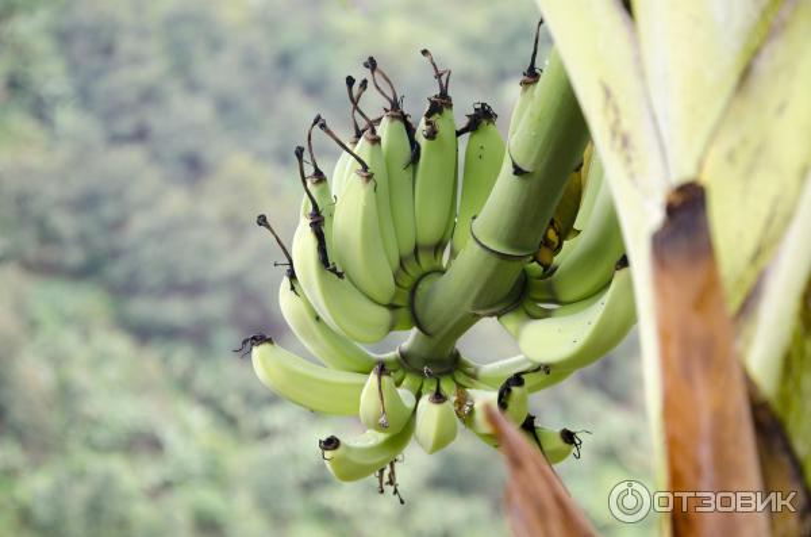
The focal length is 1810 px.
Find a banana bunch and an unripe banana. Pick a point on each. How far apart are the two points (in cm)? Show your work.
Banana bunch: pixel (414, 248), depth ~ 143.1 cm
Unripe banana: pixel (435, 175), depth ~ 142.1 cm
Difference in the image plane ~ 6.0 cm
Depth difference = 143.1 - 142.1 = 1.0 cm
Straight-line distance = sqrt(difference in the image plane**2 + depth difference**2) = sqrt(6.0**2 + 1.0**2) = 6.1 cm
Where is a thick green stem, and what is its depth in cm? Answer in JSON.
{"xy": [504, 223], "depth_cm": 125.6}
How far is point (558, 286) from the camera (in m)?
1.351
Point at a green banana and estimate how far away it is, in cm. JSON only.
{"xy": [399, 168], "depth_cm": 143.8}
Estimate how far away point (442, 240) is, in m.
1.437
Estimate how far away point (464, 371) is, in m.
1.425
